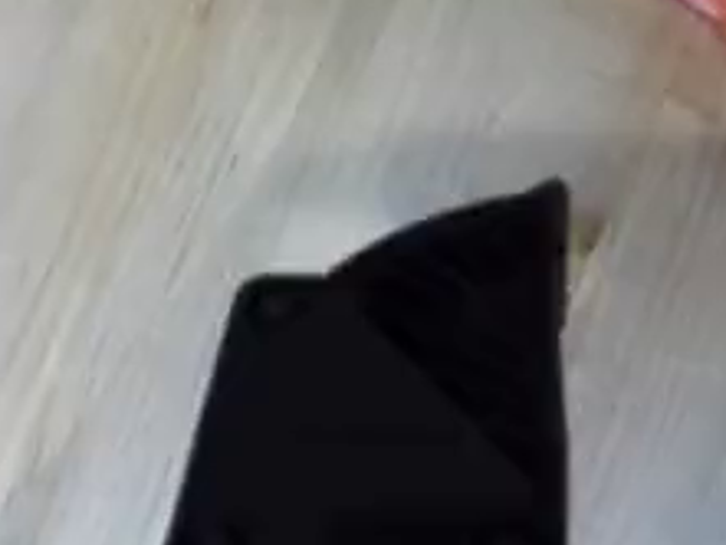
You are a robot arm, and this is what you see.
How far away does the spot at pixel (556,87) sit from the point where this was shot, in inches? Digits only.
15.0
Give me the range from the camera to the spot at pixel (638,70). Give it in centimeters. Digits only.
37.5
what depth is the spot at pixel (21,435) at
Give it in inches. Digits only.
16.1
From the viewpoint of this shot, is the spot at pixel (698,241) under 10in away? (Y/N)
N
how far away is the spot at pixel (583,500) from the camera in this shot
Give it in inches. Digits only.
14.9
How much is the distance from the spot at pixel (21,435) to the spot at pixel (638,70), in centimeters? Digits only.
22.8
